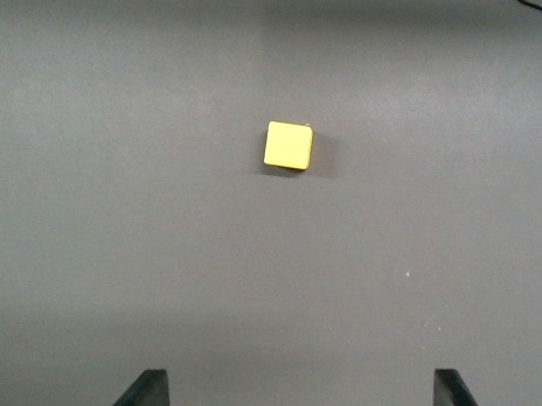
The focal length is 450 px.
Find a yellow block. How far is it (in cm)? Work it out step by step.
Position in the image: (289, 141)
Edge pixels: (267, 143), (311, 148)
Size in pixels = sqrt((311 - 267)^2 + (148 - 143)^2) = 44 px
Actual size: about 5.2 cm
Depth = focal length * actual size / size in pixels = 450 * 5.2 / 44 = 53.2 cm
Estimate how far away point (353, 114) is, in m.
0.579
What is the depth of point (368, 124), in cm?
58.0
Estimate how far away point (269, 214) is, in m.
0.593
